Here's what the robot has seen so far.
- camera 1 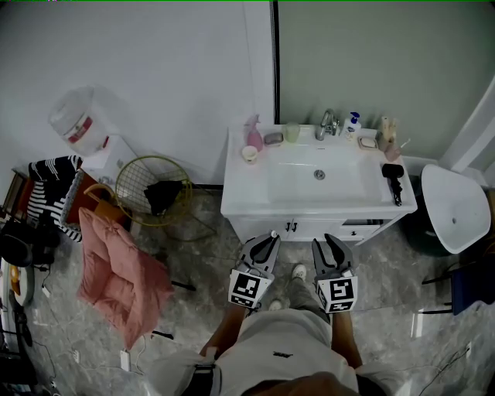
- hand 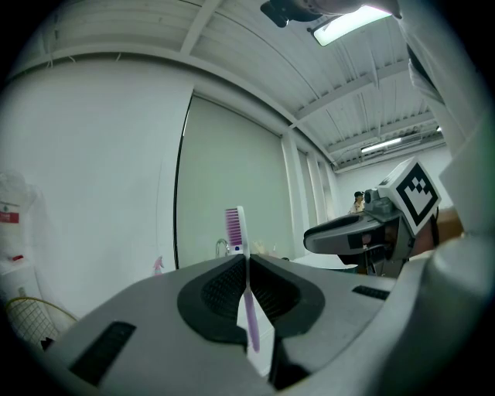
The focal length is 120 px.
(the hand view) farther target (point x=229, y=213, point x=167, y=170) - point x=167, y=170
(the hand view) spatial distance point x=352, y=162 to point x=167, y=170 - 5.60 metres
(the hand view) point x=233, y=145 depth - 1.31 metres
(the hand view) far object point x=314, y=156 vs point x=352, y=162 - point x=352, y=162
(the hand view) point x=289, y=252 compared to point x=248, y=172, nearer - point x=248, y=172
